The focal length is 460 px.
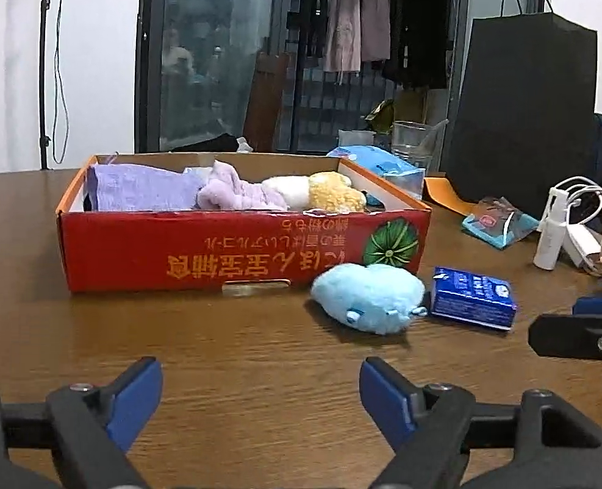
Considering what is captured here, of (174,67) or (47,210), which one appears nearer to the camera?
(47,210)

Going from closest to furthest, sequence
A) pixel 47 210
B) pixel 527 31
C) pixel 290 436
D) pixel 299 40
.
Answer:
pixel 290 436
pixel 47 210
pixel 527 31
pixel 299 40

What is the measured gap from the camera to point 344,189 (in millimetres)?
502

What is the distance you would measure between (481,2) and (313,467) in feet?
8.672

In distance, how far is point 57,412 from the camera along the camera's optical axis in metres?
0.080

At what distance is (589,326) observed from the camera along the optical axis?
0.157 m

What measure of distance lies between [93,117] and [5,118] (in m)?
0.401

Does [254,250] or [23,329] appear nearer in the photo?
[23,329]

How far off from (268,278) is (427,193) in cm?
43.4

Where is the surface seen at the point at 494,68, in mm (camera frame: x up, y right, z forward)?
(287, 322, 663)

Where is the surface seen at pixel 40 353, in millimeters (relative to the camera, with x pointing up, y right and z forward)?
(-73, -172, 263)

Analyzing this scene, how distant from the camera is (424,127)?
764mm

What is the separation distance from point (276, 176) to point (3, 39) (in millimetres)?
1674

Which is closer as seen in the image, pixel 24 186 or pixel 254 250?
pixel 254 250

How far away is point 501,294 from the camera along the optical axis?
36.2 cm

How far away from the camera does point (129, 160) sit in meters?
0.505

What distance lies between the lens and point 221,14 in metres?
1.901

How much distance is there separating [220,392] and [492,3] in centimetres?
268.4

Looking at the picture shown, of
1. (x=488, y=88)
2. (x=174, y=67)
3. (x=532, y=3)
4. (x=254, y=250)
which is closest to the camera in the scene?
(x=254, y=250)

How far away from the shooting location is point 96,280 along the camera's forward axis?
1.090 ft

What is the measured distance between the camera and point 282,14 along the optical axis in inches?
75.57

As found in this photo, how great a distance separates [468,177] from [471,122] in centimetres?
9.7

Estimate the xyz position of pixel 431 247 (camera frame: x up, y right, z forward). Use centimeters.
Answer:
(-0.3, 15.2, 51.7)
